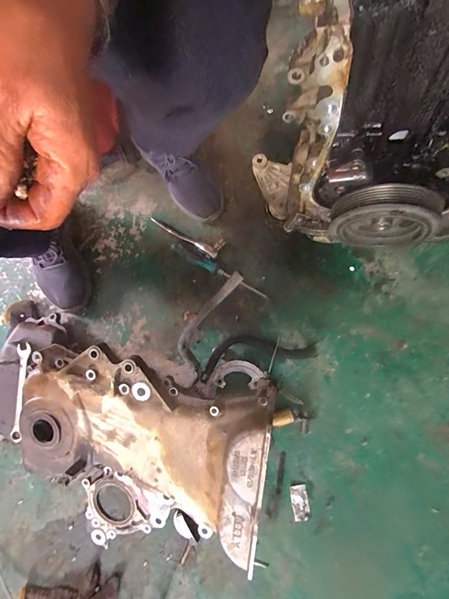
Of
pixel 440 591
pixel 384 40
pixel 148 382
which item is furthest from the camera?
pixel 440 591

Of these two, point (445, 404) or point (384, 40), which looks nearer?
point (384, 40)

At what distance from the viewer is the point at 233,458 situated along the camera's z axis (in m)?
0.34

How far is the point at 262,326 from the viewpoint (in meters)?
0.59

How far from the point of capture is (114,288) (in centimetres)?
62.2

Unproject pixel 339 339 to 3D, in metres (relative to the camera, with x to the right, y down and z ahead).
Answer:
(0.225, 0.079, 0.574)

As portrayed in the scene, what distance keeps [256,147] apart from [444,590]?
36.21 inches

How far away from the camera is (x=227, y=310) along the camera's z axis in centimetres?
60.8

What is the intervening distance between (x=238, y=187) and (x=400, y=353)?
18.78 inches

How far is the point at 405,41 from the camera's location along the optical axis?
226 mm

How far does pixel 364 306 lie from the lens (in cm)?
59.1

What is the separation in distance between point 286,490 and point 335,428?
14.4 centimetres

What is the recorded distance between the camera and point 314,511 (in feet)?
1.76

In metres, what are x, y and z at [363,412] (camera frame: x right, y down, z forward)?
(0.263, 0.213, 0.552)

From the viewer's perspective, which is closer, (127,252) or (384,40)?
(384,40)

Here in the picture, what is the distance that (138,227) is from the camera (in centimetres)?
64.0

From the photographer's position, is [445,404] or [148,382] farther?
[445,404]

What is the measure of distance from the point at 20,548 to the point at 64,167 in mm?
706

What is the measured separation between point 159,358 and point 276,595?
18.50 inches

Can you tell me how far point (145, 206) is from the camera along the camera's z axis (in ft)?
2.10

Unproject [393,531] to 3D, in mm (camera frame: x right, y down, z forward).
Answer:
(305, 417, 526)

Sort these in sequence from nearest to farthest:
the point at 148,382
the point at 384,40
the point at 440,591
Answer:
the point at 384,40 < the point at 148,382 < the point at 440,591

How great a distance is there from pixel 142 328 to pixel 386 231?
1.508ft
